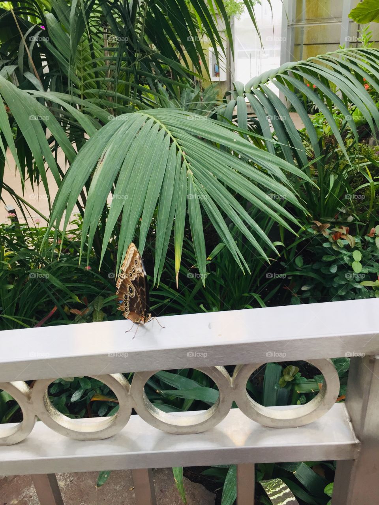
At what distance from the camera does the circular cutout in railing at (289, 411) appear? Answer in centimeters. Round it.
52
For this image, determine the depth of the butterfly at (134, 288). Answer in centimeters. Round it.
52
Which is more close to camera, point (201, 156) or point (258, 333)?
point (258, 333)
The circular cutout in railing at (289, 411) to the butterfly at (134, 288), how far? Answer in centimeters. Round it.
20
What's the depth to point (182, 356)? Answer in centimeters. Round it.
45
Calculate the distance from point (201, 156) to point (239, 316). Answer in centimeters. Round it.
23
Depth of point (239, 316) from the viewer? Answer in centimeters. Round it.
47
